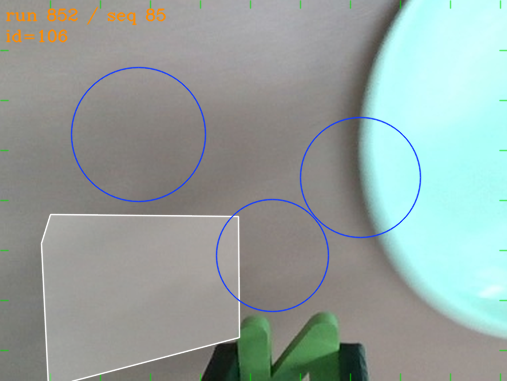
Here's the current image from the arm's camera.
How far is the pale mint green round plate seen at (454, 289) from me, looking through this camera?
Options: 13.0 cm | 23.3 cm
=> 23.3 cm
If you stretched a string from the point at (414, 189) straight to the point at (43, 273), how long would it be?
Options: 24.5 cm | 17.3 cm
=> 17.3 cm
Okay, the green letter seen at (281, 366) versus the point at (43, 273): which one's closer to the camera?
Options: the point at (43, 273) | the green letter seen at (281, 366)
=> the green letter seen at (281, 366)
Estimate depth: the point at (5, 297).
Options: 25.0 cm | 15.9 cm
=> 25.0 cm
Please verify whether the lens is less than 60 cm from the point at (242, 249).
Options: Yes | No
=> Yes
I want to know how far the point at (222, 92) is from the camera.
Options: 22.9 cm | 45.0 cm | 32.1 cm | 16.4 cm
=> 22.9 cm
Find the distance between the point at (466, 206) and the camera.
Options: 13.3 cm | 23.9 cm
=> 23.9 cm
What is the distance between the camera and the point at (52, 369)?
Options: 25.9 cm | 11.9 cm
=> 25.9 cm
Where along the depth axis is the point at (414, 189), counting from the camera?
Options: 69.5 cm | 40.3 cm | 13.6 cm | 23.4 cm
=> 23.4 cm
